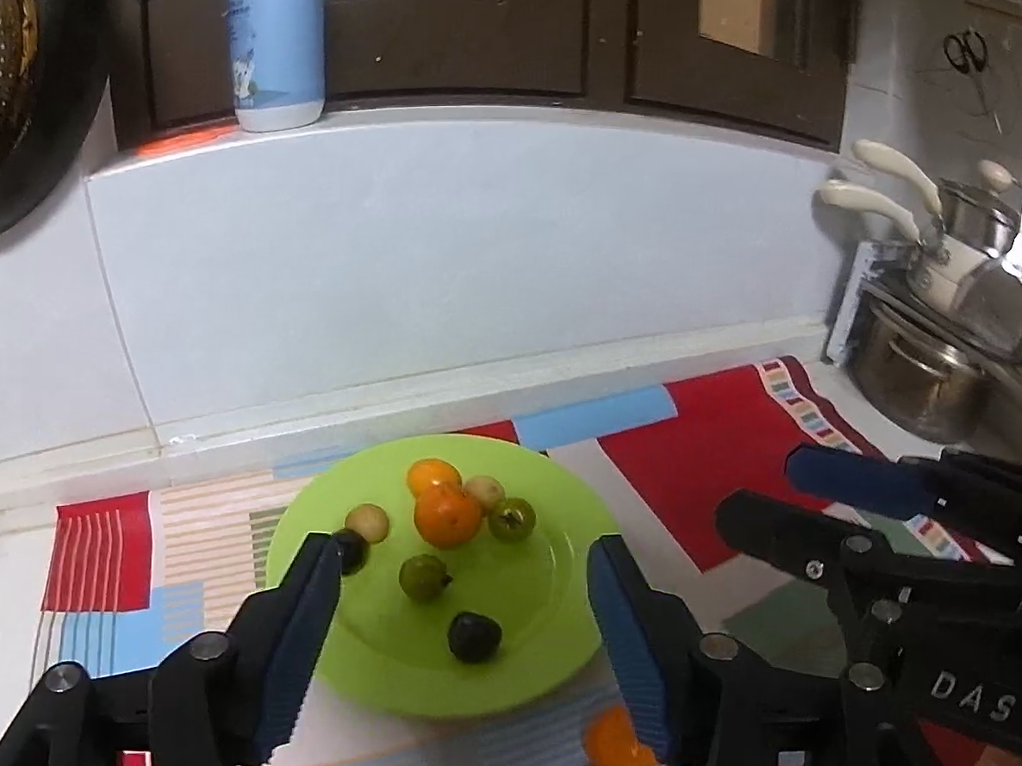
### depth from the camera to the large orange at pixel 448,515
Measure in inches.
12.1 in

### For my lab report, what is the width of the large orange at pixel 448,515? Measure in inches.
1.6 in

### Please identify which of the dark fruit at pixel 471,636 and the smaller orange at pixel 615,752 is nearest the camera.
The smaller orange

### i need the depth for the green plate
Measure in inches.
10.2 in

